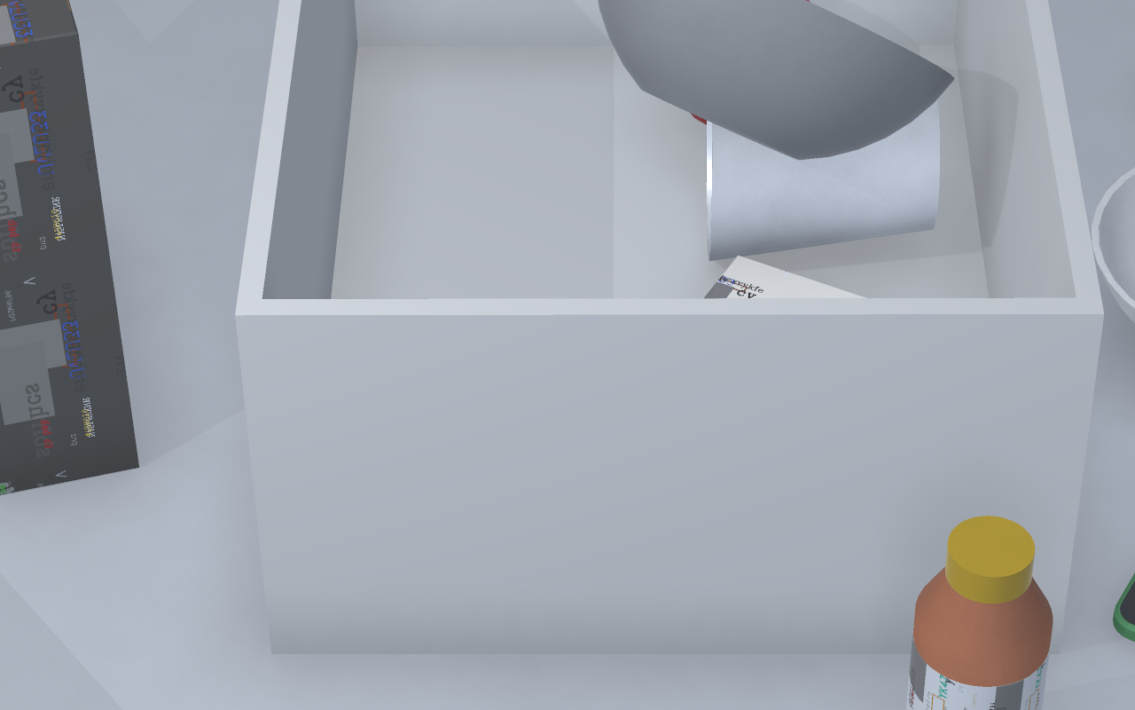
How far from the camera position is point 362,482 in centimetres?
113.7

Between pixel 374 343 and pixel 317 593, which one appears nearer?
pixel 374 343

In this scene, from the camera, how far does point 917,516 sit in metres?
1.145

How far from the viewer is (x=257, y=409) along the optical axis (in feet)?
3.654

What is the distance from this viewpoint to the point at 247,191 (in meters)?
1.411

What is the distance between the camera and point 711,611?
1179mm

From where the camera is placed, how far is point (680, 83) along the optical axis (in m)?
1.213

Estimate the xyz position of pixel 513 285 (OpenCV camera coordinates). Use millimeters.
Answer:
(-23, -30, 1355)

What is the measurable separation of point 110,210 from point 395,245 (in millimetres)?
132

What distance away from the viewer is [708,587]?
1.170 meters

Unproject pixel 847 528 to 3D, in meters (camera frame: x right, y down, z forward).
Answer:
(0.103, 0.064, 1.149)

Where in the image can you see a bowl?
[774, 70]

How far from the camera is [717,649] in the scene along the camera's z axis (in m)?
1.192

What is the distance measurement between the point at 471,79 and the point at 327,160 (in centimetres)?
15.1

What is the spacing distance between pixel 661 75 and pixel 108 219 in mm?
304

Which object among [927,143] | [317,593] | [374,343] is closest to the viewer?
[374,343]

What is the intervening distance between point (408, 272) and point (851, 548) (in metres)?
0.290

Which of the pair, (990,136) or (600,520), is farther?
(990,136)
